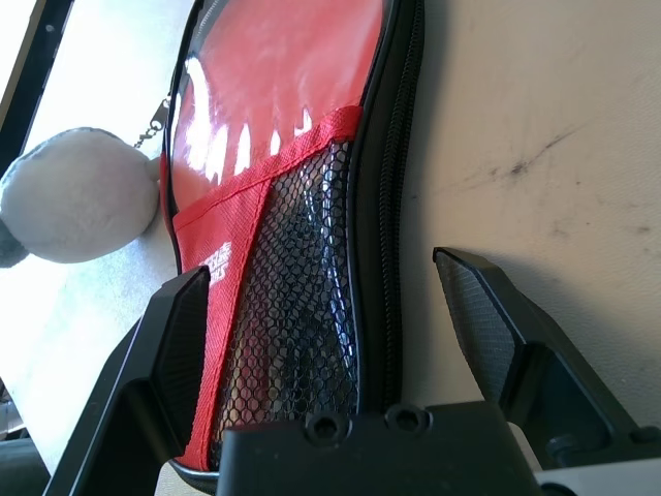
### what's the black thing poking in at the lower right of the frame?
It's one of the gripper's fingers.

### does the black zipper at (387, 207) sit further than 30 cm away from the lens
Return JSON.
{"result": false}

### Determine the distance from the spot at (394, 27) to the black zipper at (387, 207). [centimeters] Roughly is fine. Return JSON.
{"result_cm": 7}

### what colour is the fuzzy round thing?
It's light grey, close to white.

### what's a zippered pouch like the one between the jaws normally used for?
It's used for storing and carrying small items.

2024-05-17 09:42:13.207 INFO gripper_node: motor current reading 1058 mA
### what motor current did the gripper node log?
1058 mA

